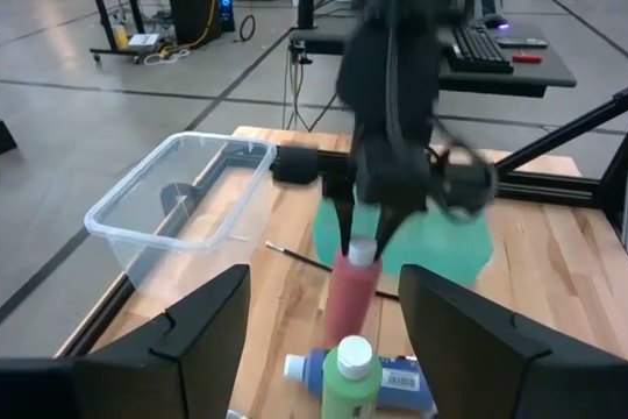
The sideways correction needed to align the end effector with the pink bottle @ (x=355, y=274) is 5.1 centimetres right.
The end-effector-frame vertical offset from the gripper line to the green bottle @ (x=352, y=368) comes out to 15.6 centimetres down.
Measured left/right from the fingertips, the green bottle @ (x=352, y=368) sits 3.6 centimetres right.
The green bottle @ (x=352, y=368) lies ahead of the gripper tips, along the gripper axis, by 13.5 centimetres.
